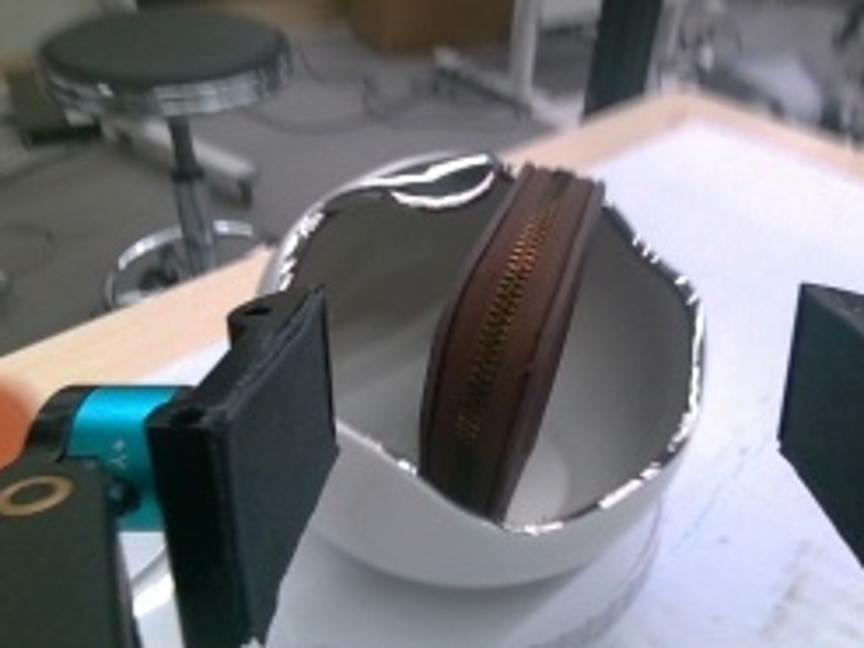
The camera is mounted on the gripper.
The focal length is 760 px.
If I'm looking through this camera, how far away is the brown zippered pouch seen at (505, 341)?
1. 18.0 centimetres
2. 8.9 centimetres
1
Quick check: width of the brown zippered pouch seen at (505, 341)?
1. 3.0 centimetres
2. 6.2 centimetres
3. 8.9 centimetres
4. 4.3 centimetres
1
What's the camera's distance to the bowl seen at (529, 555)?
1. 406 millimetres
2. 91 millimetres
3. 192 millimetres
3
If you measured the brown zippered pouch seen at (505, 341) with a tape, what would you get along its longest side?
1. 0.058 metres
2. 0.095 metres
2
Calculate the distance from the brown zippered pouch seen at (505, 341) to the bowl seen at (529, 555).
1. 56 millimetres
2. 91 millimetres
1
